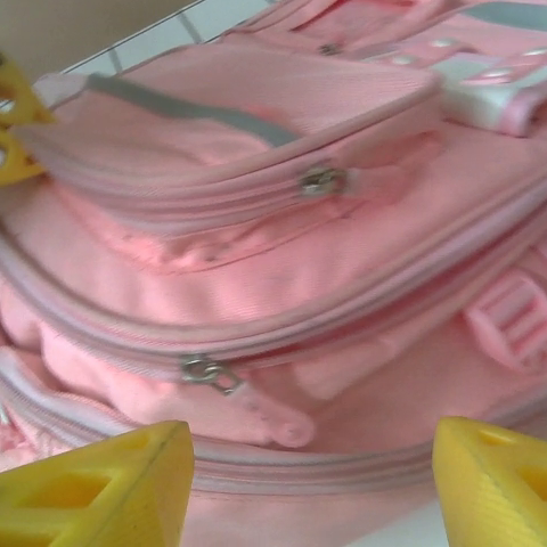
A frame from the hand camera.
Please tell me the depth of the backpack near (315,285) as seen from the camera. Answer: 141 millimeters
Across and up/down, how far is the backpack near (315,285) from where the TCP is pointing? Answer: 2 millimeters right, then 8 millimeters up
